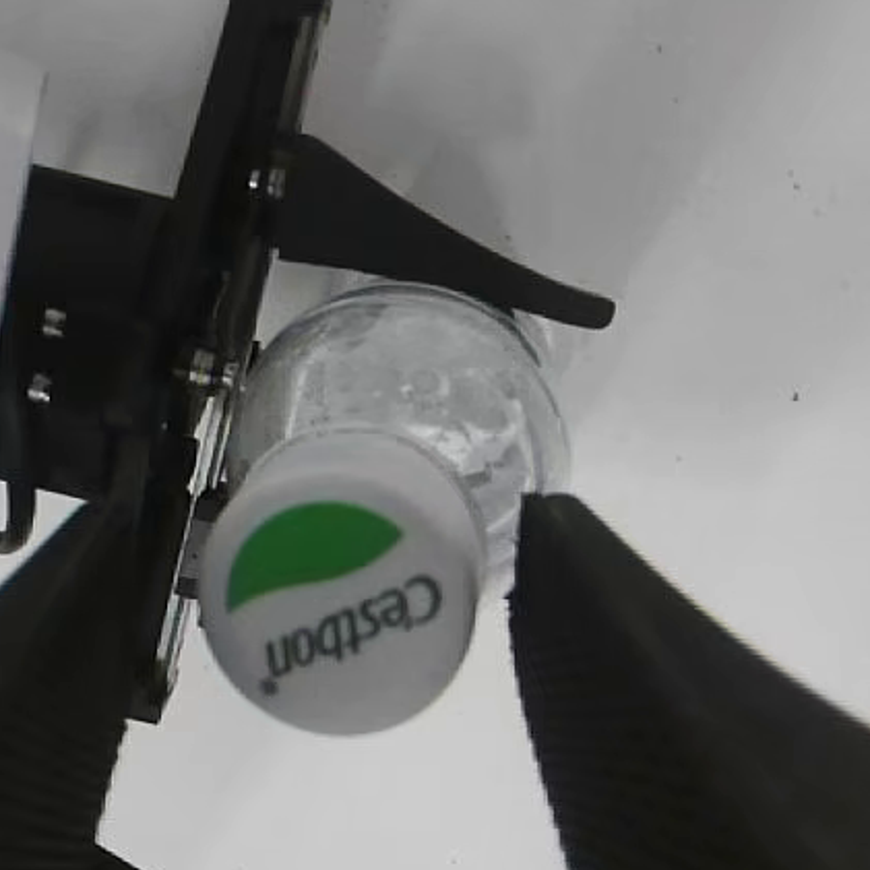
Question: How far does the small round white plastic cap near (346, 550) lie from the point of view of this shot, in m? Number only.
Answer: 0.106

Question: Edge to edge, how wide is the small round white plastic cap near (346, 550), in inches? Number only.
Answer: 1.2

